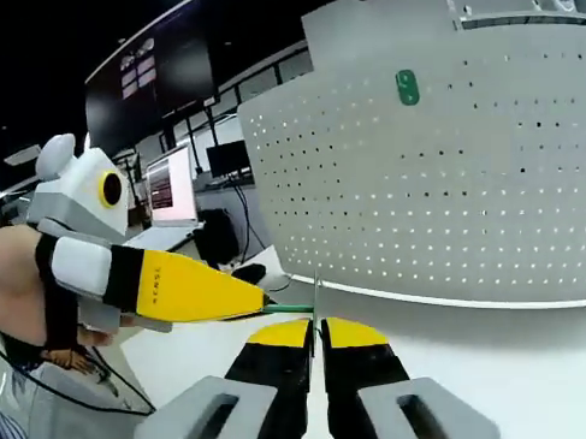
Pick the nearer of the white pegboard mounting plate located at (491, 181) and the surface at (317, 129).
Answer: the white pegboard mounting plate located at (491, 181)
Camera distance of the surface at (175, 391)? Roughly is fine. Say it as you would aloud.
Answer: two hundred eighty-eight millimetres
camera distance: the surface at (416, 373) less than the surface at (392, 0)?
Answer: yes
What's the camera depth reading for the surface at (362, 359)? Roughly is fine. Say it as you would aloud.
Answer: seventy-two millimetres
Estimate the distance that separates the surface at (416, 373) and the white pegboard mounting plate located at (491, 181). Roughly is fine. Say it as you would aloud.
Answer: two hundred forty-five millimetres
Tell me the distance from the viewpoint to the surface at (213, 274). Roughly is fine. Say it as you would aloud.
Answer: one hundred six millimetres
What's the distance to the surface at (234, 98) from the camera position? Roughly is fine. Say it as you would aloud.
Answer: four thousand four hundred fifty-eight millimetres
